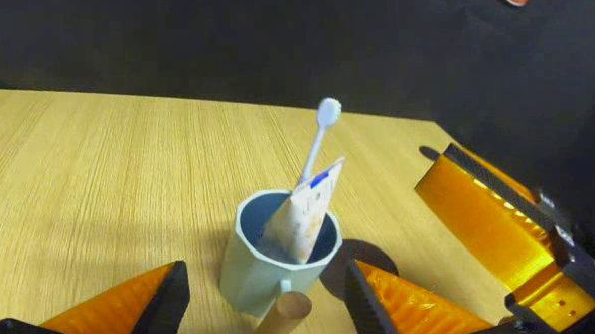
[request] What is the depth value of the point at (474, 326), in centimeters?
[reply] 8.8
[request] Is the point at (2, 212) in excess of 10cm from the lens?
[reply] Yes.
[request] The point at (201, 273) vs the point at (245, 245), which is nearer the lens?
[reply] point at (245, 245)
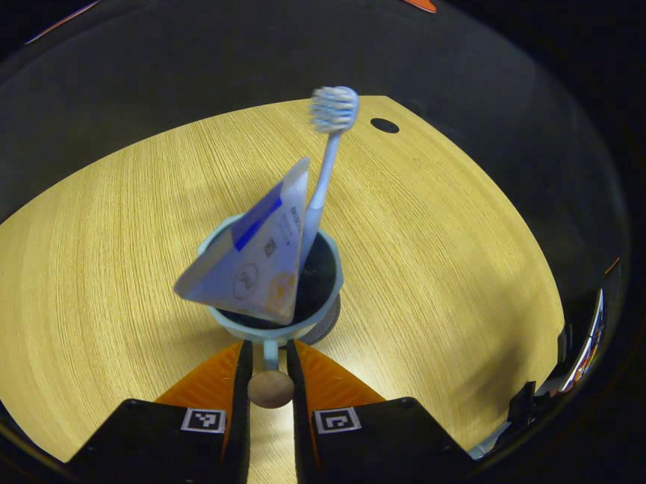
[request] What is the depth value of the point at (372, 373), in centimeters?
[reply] 18.9
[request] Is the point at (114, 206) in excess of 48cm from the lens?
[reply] No.
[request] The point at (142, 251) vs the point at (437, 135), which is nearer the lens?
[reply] point at (142, 251)
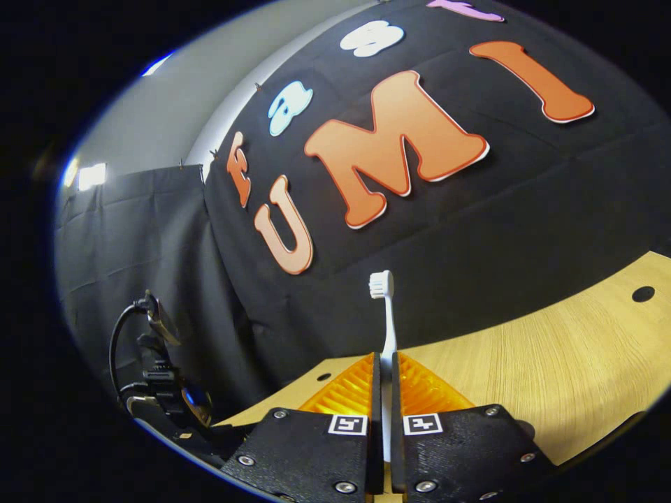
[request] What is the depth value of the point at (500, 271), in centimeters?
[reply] 34.8
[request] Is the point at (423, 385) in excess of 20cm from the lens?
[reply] No.
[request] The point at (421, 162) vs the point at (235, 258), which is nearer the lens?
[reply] point at (421, 162)
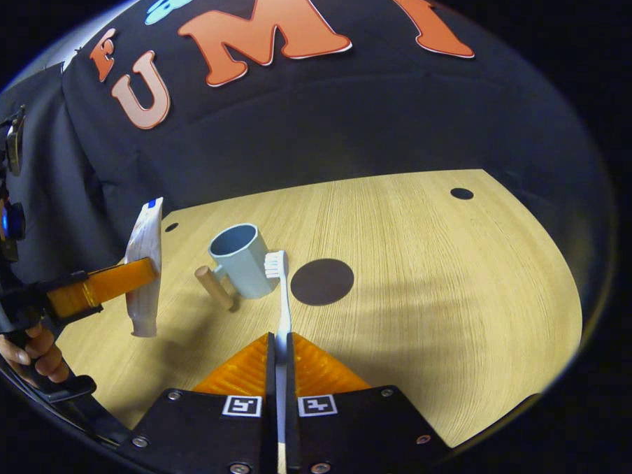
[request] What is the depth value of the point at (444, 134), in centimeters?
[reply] 41.4
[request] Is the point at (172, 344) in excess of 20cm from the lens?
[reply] Yes.
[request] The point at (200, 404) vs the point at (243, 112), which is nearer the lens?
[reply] point at (200, 404)
